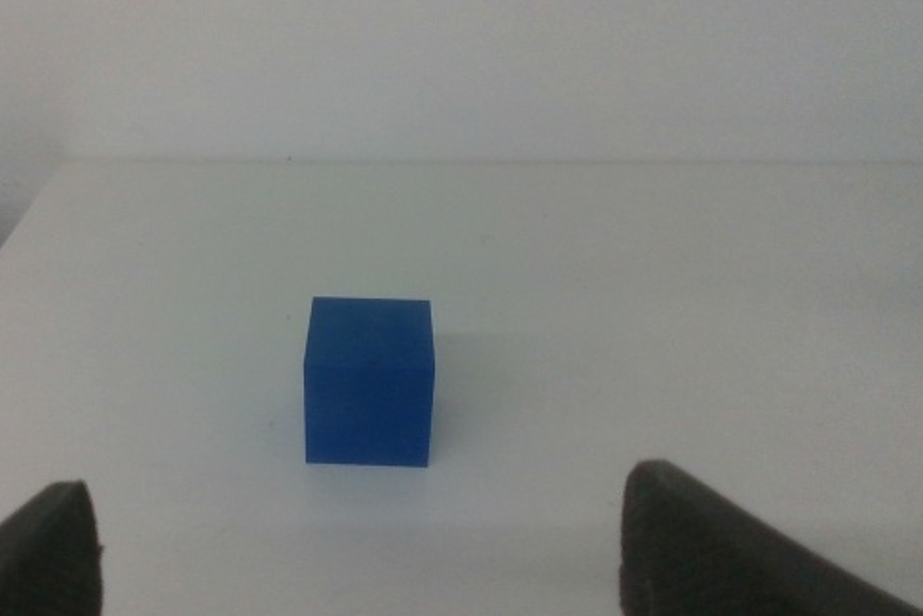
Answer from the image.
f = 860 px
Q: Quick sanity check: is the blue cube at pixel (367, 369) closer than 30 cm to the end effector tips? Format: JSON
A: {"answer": true}
